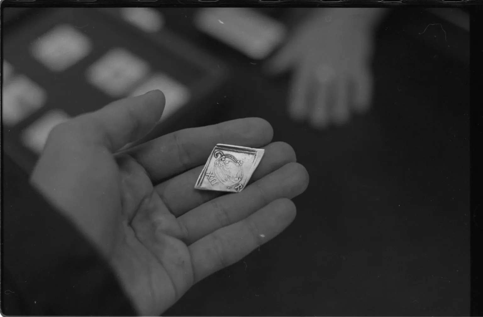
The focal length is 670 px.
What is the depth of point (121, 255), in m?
0.305
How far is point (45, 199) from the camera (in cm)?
30.9
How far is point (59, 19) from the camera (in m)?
0.323
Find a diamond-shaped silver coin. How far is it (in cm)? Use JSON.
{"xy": [229, 168], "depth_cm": 31.5}
